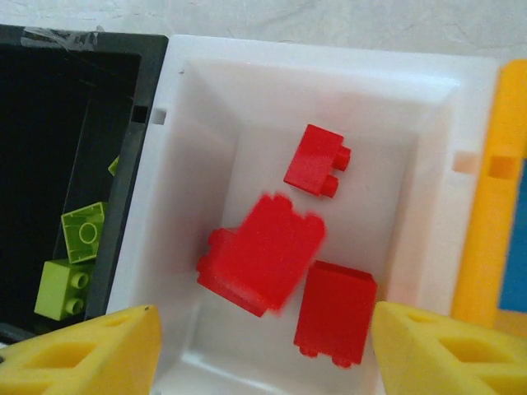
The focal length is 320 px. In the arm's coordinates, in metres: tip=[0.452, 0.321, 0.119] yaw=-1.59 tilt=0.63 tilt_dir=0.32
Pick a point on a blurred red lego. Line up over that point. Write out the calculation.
Blurred red lego: at (267, 251)
Going straight down, the gripper lands at: (294, 290)
Offset right in the picture ≈ -0.013 m
Offset up in the picture ≈ 0.018 m
Picture right, in the arm's axes = (cos(yaw), sin(yaw)) = (cos(-1.59), sin(-1.59)) = (-0.019, -1.000)
Picture up, in the arm's axes = (-sin(yaw), cos(yaw)) = (1.000, -0.019)
Move = offset right * picture right + offset up * picture up = -0.013 * (-0.019, -1.000) + 0.018 * (1.000, -0.019) = (0.018, 0.013) m
New position = tip + move = (0.452, 0.321) + (0.018, 0.013) = (0.470, 0.334) m
Length of the move = sqrt(0.018^2 + 0.013^2) = 0.022 m
Already lined up (within 0.02 m)? 0.022 >= 0.02, so no
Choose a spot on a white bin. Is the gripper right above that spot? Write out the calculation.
White bin: at (205, 107)
Going straight down, the gripper lands at: (294, 290)
Offset right in the picture ≈ -0.038 m
Offset up in the picture ≈ 0.085 m
Picture right, in the arm's axes = (cos(yaw), sin(yaw)) = (cos(-1.59), sin(-1.59)) = (-0.019, -1.000)
Picture up, in the arm's axes = (-sin(yaw), cos(yaw)) = (1.000, -0.019)
Move = offset right * picture right + offset up * picture up = -0.038 * (-0.019, -1.000) + 0.085 * (1.000, -0.019) = (0.086, 0.036) m
New position = tip + move = (0.452, 0.321) + (0.086, 0.036) = (0.538, 0.357) m
Length of the move = sqrt(0.086^2 + 0.036^2) = 0.093 m
Lined up (within 0.02 m)? 0.093 >= 0.02, so no
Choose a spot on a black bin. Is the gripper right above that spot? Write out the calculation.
Black bin: at (66, 123)
Going straight down, the gripper lands at: (294, 290)
Offset right in the picture ≈ -0.158 m
Offset up in the picture ≈ 0.104 m
Picture right, in the arm's axes = (cos(yaw), sin(yaw)) = (cos(-1.59), sin(-1.59)) = (-0.019, -1.000)
Picture up, in the arm's axes = (-sin(yaw), cos(yaw)) = (1.000, -0.019)
Move = offset right * picture right + offset up * picture up = -0.158 * (-0.019, -1.000) + 0.104 * (1.000, -0.019) = (0.107, 0.156) m
New position = tip + move = (0.452, 0.321) + (0.107, 0.156) = (0.559, 0.477) m
Length of the move = sqrt(0.107^2 + 0.156^2) = 0.189 m
Lined up (within 0.02 m)? 0.189 >= 0.02, so no
